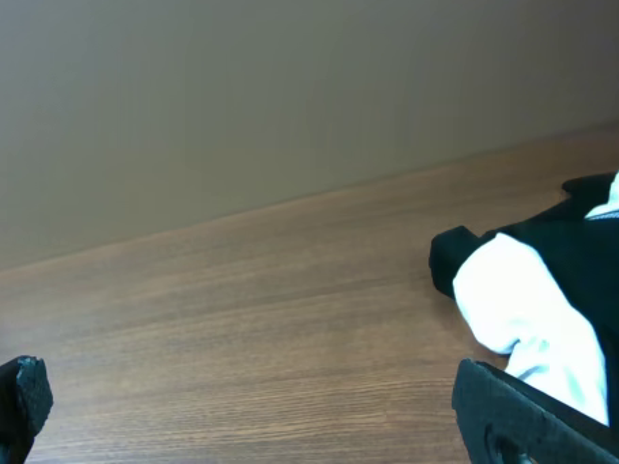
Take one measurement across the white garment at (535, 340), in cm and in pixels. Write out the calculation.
Real size ≈ 5.3 cm
Edge pixels: (508, 361), (576, 311)
Size in the image = sqrt((576 - 508)^2 + (361 - 311)^2) = 84 px
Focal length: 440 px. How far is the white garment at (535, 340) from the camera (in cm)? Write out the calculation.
Depth = focal length * real size / size in the image = 440 * 5.3 / 84 = 27.8 cm
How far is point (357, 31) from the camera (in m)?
0.52
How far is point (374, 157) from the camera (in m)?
0.59
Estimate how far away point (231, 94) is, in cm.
56.8
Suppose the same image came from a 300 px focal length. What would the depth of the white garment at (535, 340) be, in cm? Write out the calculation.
Depth = focal length * real size / size in the image = 300 * 5.3 / 84 = 18.9 cm
